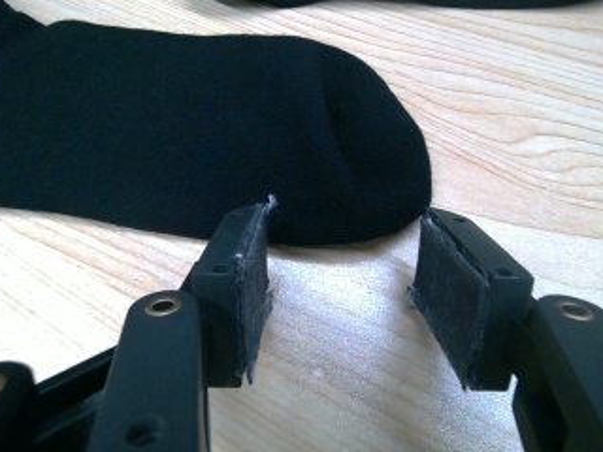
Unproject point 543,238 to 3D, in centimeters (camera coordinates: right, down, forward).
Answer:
(7.0, 0.4, 11.7)

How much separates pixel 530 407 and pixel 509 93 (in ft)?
0.393

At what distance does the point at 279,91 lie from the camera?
5.36 inches

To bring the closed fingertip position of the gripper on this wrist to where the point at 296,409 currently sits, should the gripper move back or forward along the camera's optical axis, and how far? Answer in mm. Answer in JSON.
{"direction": "back", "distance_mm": 18}

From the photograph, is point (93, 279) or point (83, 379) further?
point (93, 279)

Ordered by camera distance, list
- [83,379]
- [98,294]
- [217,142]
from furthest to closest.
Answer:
[217,142]
[98,294]
[83,379]

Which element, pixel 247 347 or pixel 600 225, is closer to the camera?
pixel 247 347

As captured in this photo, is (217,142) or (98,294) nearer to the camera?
(98,294)

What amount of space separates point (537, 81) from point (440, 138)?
0.166 ft

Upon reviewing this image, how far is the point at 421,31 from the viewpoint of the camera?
6.47 inches

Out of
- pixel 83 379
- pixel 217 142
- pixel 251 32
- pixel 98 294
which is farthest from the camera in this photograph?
pixel 251 32

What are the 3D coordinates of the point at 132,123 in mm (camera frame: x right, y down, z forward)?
(-55, -34, 135)

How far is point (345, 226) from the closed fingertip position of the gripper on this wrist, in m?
0.007

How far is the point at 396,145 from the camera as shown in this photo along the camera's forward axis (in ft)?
0.379

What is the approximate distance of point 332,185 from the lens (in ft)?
0.390

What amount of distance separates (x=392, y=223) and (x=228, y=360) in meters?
0.061

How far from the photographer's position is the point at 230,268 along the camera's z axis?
2.69 inches

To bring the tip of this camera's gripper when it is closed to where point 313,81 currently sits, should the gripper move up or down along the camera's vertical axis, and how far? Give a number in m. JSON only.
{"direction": "up", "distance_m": 0.052}

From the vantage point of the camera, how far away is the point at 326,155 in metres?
0.123

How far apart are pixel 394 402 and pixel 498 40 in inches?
5.72

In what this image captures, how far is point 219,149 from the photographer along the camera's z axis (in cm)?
12.8

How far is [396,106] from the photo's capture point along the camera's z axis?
0.426 ft

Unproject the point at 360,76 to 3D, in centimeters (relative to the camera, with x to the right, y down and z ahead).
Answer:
(2.0, -5.0, 13.7)

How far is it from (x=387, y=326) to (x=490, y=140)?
0.075 m

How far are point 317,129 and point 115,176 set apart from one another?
63 mm

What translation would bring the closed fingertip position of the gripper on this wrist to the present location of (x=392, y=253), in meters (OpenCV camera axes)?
(0.014, 0.001, 0.002)

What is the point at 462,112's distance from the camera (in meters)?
0.142
